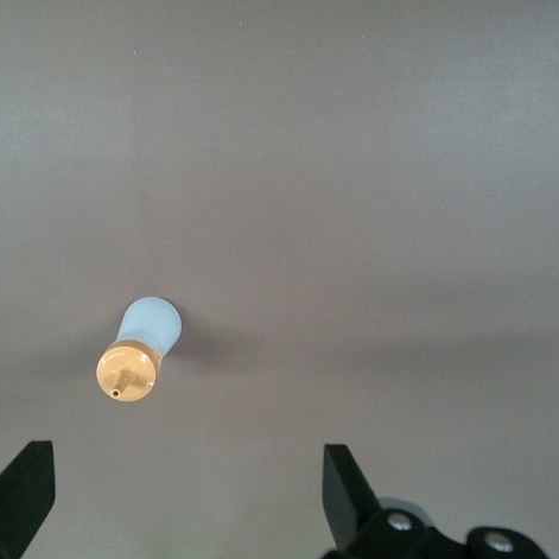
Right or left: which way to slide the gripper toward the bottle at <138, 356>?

left

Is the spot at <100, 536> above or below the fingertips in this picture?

below

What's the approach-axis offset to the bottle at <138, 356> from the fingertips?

23.8cm

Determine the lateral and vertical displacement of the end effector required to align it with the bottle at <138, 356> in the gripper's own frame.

left: 6.1cm and down: 2.9cm

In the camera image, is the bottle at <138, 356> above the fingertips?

yes

